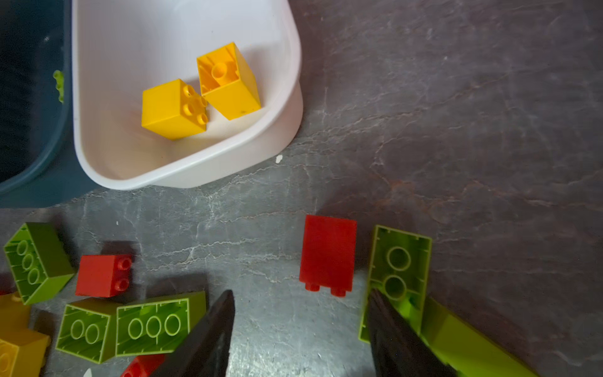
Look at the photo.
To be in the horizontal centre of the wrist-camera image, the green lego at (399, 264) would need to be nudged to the left.
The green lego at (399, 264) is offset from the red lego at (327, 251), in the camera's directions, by 4 centimetres right, 1 centimetre down and 0 centimetres forward.
